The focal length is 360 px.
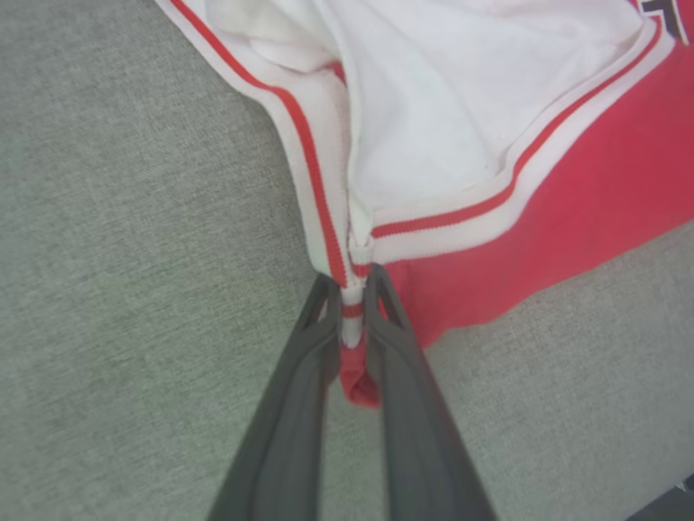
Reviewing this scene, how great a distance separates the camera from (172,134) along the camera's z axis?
122 mm

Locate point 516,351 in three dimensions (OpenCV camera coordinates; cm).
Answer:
(6.7, 3.6, 13.7)

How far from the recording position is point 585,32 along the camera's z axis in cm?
12.9

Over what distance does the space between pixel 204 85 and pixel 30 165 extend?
0.209 ft

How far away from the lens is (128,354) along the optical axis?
0.398ft

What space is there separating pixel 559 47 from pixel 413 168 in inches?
3.12

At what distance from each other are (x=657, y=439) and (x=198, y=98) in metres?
0.24

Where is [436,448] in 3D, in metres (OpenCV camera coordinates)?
(0.015, 0.031, 0.058)

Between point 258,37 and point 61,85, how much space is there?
0.07 meters

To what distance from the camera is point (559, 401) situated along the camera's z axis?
0.464 feet

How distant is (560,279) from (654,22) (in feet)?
0.39

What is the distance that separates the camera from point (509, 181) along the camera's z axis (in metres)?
0.13

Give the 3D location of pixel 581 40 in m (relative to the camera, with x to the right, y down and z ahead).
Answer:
(0.093, -0.087, 0.129)

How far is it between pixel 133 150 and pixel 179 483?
0.12 m

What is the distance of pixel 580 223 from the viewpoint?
0.440 feet

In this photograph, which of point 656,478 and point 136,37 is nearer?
point 136,37

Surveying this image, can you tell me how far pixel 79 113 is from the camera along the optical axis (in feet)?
0.39

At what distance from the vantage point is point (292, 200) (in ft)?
0.41

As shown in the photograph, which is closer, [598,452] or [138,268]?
[138,268]

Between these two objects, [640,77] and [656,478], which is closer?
[640,77]

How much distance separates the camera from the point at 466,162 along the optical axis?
12.2 cm
